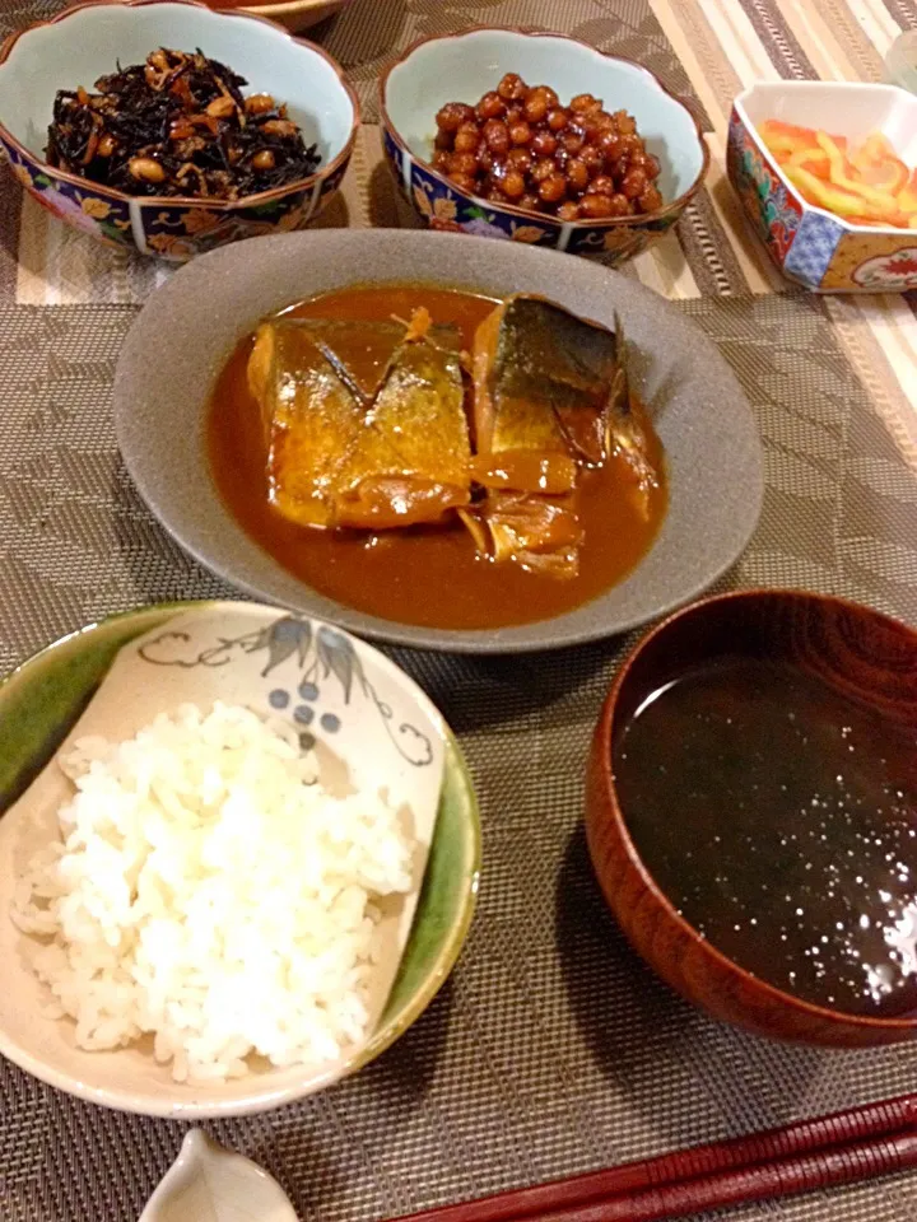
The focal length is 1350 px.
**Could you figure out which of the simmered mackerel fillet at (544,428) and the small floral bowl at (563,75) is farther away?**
the small floral bowl

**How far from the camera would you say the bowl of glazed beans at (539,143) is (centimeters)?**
51.2 cm.

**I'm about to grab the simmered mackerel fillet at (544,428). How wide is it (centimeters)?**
5.6 cm, roughly.

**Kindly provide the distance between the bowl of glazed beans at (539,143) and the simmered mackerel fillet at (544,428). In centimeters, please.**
It's about 13.5 cm.

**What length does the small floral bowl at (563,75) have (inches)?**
Roughly 5.3 in.

